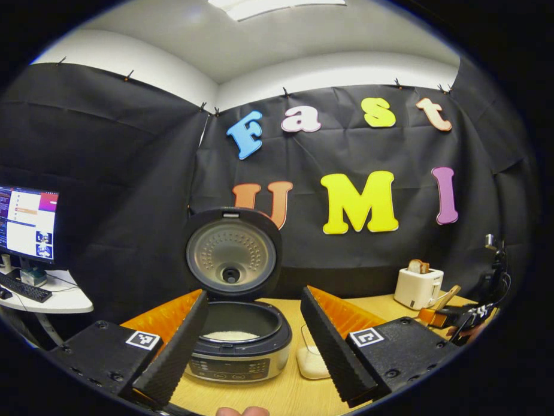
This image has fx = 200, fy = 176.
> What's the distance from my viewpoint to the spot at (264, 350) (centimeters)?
19.4 centimeters
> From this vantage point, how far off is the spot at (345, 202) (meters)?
0.790 meters
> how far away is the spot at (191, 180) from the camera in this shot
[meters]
1.057 meters
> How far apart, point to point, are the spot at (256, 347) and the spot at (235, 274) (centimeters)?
21.1 centimeters
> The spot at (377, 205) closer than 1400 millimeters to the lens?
yes
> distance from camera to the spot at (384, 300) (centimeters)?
62.5 centimeters
